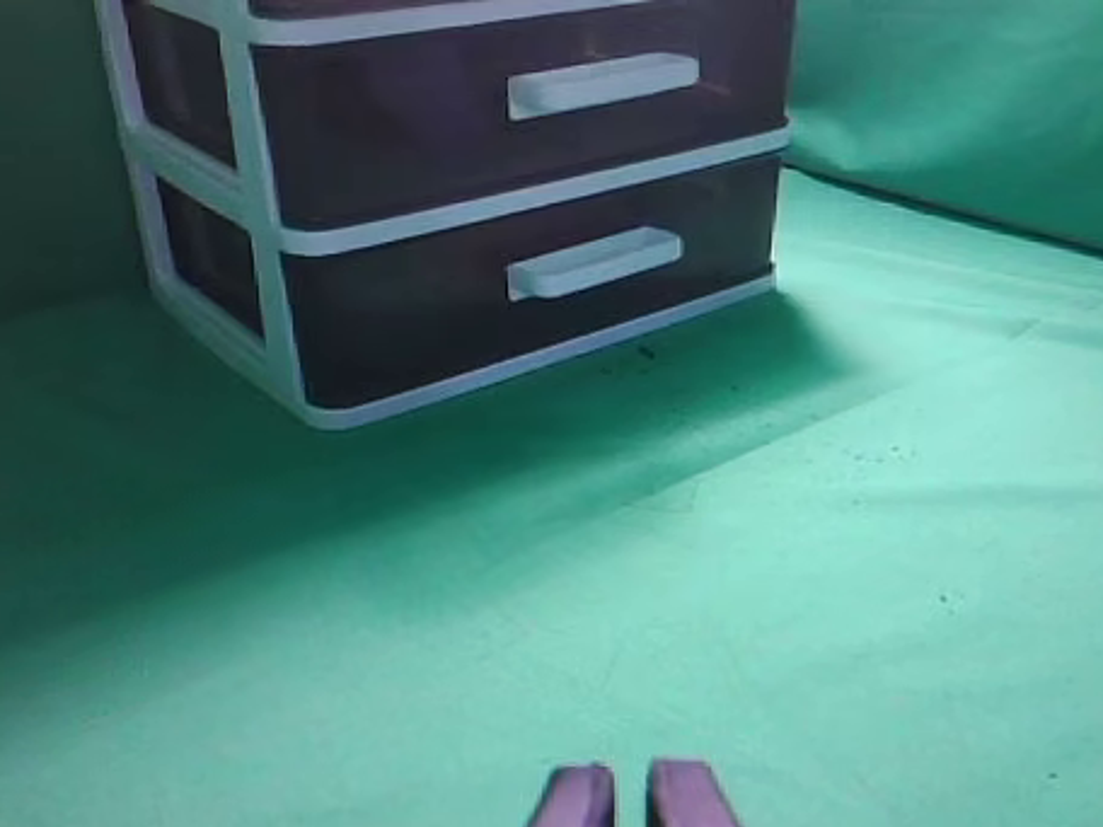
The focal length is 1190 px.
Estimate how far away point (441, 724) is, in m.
0.43
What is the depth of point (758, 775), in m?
0.41
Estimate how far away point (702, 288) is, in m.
0.75
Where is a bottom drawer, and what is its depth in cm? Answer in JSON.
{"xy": [402, 315], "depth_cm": 62.1}
